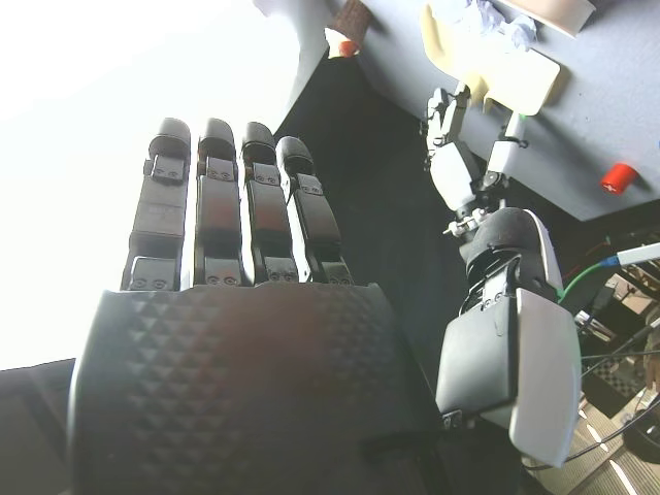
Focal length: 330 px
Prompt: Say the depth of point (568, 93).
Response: around 14.3 in

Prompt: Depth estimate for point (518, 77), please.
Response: around 15.5 in

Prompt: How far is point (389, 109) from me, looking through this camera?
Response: around 29.7 in

